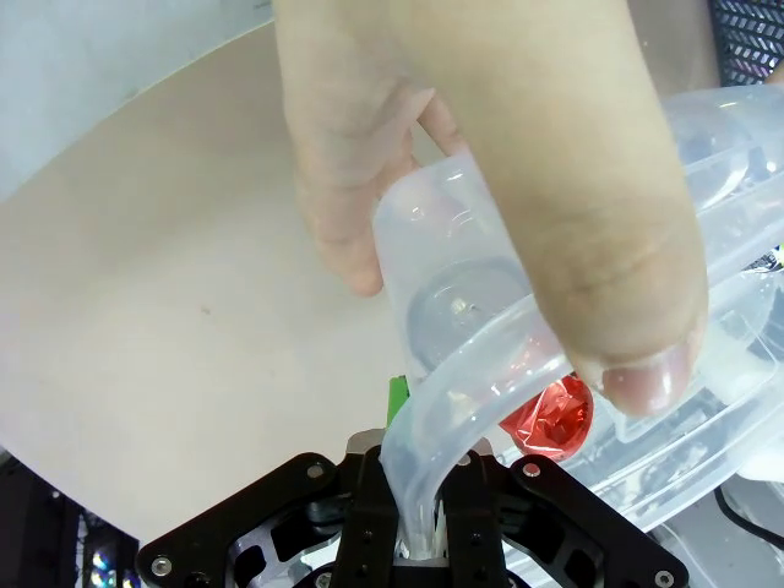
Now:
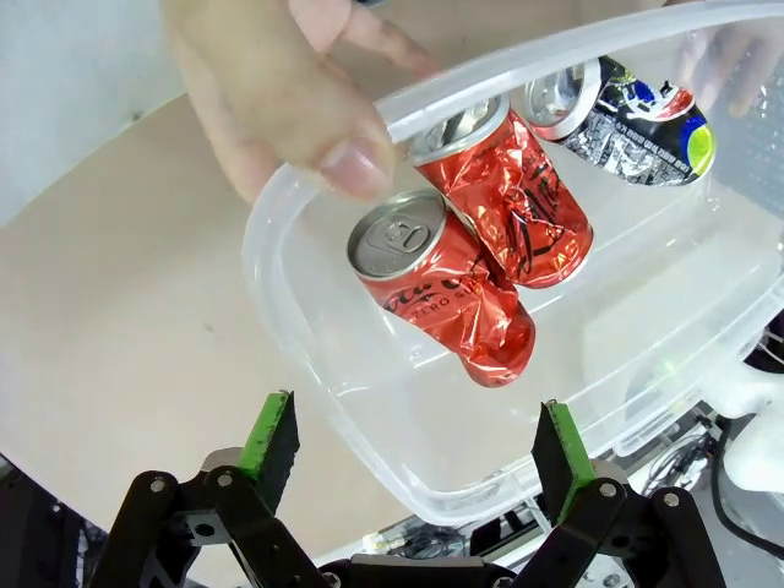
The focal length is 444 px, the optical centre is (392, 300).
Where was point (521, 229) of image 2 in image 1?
moved
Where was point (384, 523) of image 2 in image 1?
hidden
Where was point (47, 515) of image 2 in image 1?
[46, 500]
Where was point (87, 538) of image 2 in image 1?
[87, 523]
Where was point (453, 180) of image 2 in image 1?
moved
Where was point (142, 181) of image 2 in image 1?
[138, 162]
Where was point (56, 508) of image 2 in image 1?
[56, 495]
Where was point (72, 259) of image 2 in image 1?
[67, 242]
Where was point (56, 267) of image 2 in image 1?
[51, 251]
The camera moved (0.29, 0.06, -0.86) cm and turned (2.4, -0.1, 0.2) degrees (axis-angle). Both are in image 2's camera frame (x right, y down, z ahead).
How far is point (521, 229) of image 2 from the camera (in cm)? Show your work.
In image 1: it moved, so can't triangulate
Depth by eye ~ 19.0 cm
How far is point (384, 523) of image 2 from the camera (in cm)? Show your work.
In image 1: hidden, so can't triangulate
Depth by eye ~ 59.2 cm
